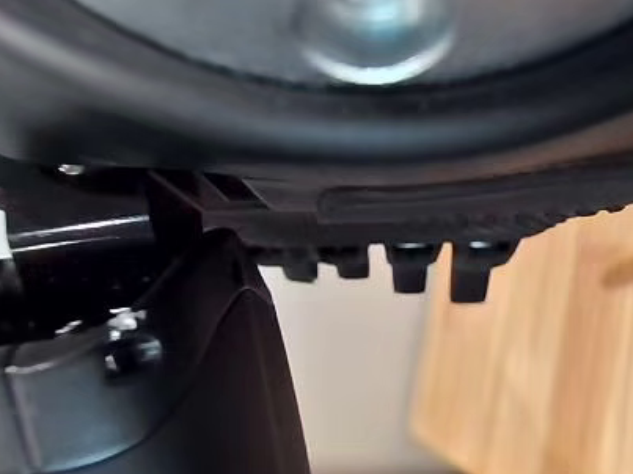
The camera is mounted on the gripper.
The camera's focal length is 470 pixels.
lens-to-point at column 548, row 32 distance	4.9 cm
distance from camera to the point at column 140, row 69	5.0 cm
3D distance between the point at column 548, row 32 and the point at column 140, row 69	4.0 cm
measured depth of the point at column 209, row 5	4.6 cm
the point at column 531, row 432 observed depth	31.8 cm
nearest to cam (the point at column 493, row 331|the point at column 577, row 209)	the point at column 577, row 209
camera-to-point at column 585, row 234 distance	30.6 cm
